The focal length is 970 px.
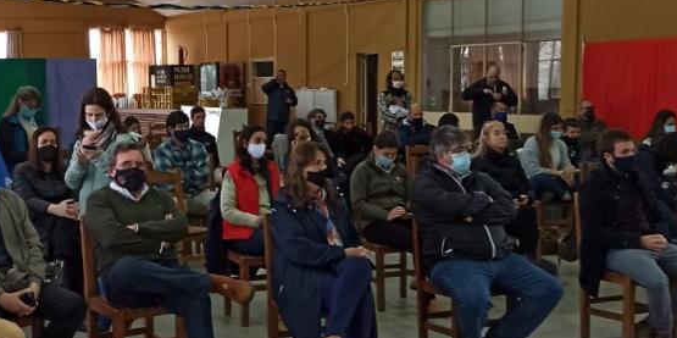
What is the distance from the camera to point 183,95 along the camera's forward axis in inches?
670

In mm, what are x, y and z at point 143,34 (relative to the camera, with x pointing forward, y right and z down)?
(19767, -4008, -2761)

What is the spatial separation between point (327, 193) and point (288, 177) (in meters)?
0.20

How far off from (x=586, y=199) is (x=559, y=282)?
542 millimetres

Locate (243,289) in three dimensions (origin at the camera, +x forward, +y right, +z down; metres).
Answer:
(3.83, -0.38, 0.48)

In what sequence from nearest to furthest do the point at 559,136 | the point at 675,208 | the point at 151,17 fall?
the point at 675,208 < the point at 559,136 < the point at 151,17

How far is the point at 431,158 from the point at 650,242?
113cm

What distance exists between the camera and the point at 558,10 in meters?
11.4

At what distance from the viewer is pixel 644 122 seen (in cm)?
978

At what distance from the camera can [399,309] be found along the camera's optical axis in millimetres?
5679

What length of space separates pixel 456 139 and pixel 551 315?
4.77 ft

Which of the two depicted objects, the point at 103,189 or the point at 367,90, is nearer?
the point at 103,189

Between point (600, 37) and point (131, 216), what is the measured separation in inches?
307

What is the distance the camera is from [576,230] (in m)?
5.19

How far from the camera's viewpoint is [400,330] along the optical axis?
522 centimetres

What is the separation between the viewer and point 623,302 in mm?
4793

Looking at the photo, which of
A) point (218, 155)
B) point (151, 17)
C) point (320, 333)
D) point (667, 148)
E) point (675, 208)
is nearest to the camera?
point (320, 333)

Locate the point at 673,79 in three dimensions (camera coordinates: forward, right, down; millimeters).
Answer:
(9522, 3148, -834)

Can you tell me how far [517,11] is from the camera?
471 inches

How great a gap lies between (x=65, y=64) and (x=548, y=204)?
3.80 m

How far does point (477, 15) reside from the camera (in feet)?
41.0

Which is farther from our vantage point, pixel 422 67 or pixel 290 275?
pixel 422 67

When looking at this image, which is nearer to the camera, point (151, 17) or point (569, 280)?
point (569, 280)
